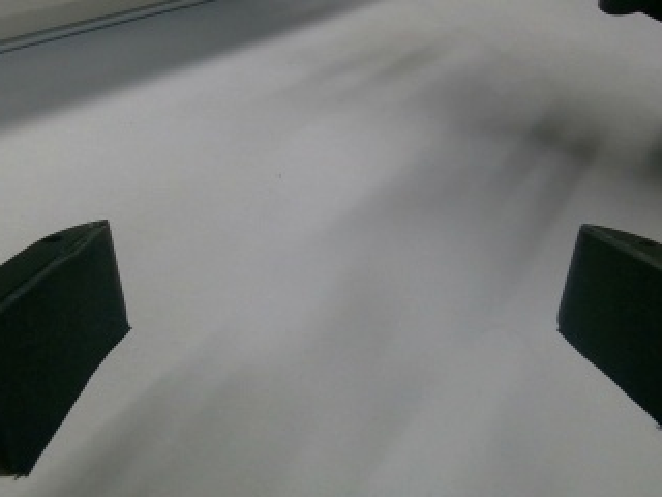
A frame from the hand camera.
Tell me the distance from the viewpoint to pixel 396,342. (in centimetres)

15.2 centimetres.

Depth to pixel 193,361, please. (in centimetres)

12.9 centimetres.

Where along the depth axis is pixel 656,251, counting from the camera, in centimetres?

7.8 centimetres.

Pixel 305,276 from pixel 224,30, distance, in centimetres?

15.9 centimetres.

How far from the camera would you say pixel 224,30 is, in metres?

0.240 metres.

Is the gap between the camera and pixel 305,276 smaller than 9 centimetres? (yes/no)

No.

